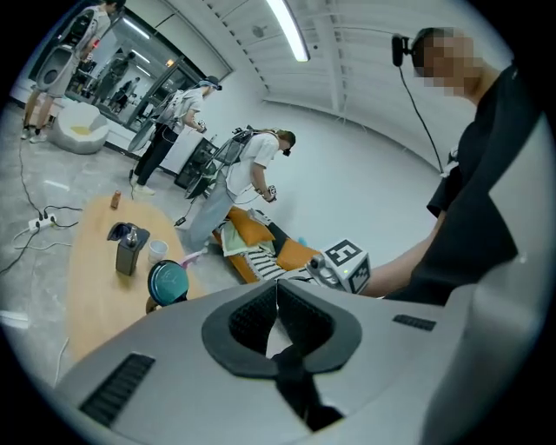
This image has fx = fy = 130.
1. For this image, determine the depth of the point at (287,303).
Close to 86 mm.
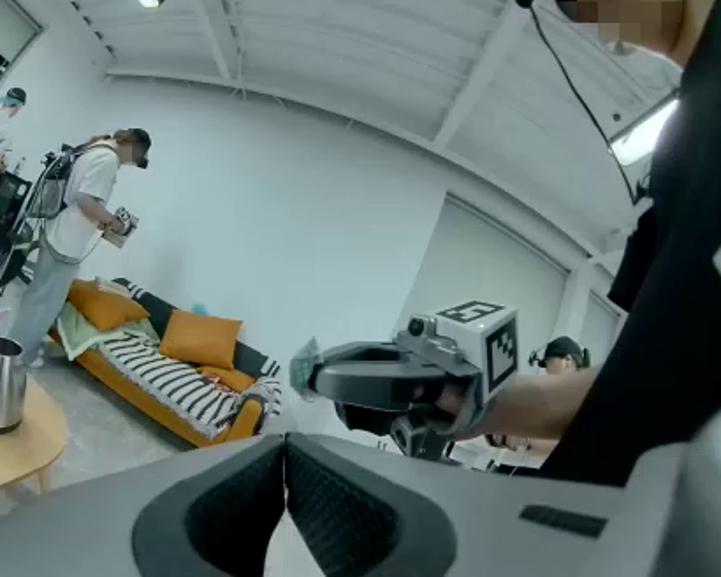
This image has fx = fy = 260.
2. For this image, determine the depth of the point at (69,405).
Close to 755 mm.
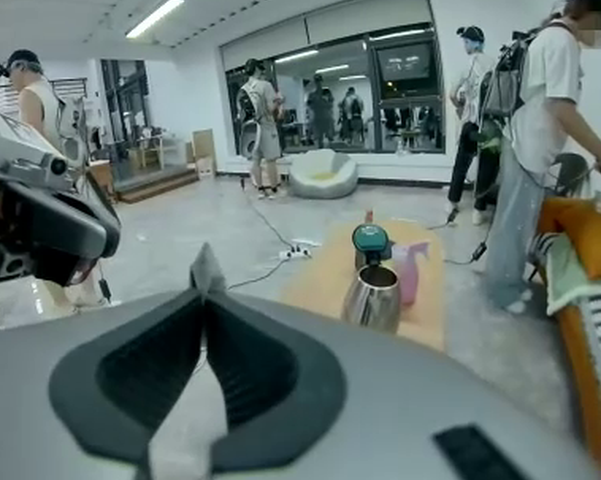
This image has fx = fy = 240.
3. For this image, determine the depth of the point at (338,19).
Close to 2408 mm.
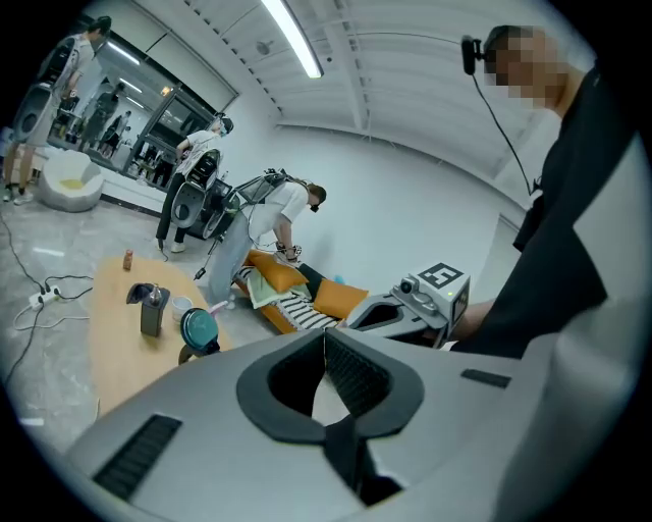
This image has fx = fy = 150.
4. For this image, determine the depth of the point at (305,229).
Close to 1965 mm.
